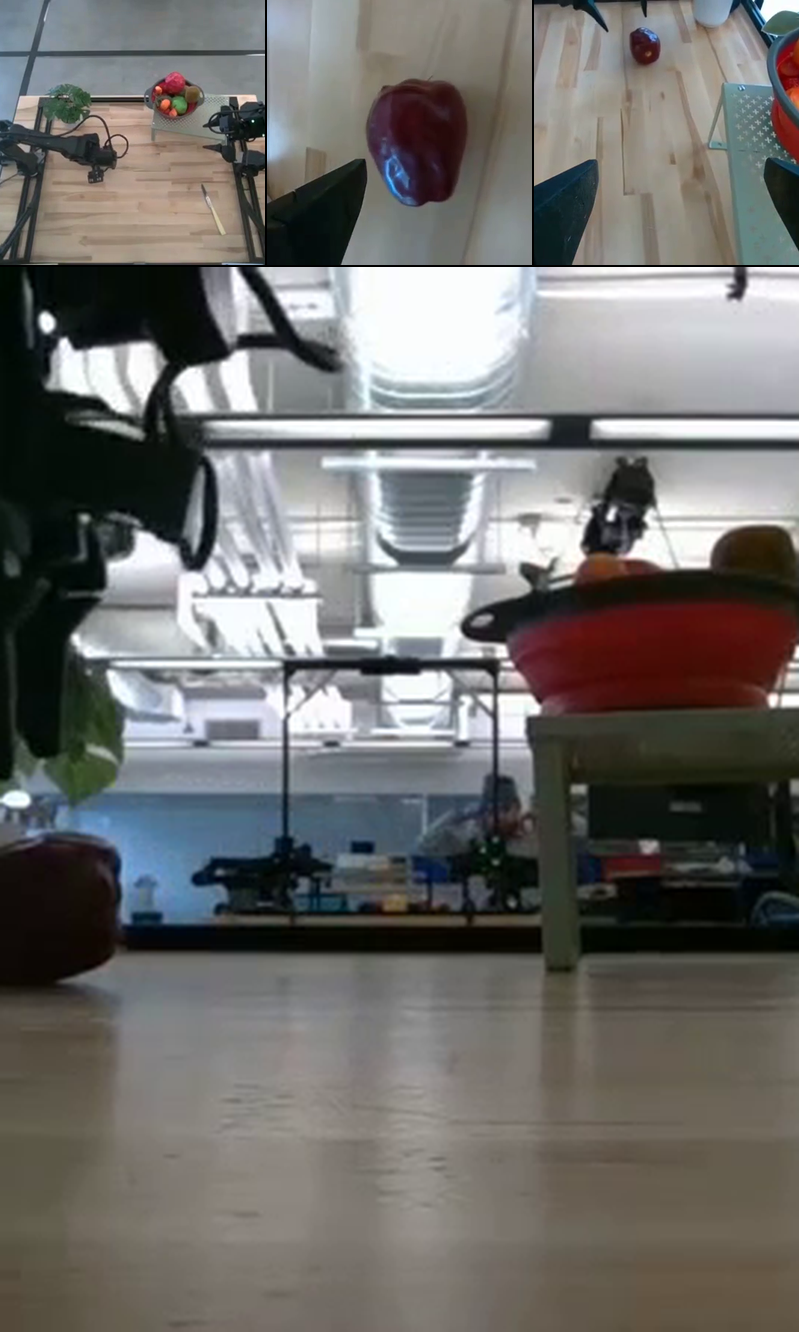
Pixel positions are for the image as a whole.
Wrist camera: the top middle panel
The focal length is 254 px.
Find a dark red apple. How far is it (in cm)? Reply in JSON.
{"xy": [415, 151], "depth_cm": 14.5}
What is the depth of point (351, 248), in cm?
24.7
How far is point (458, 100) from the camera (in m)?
0.166
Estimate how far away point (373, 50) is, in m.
0.201
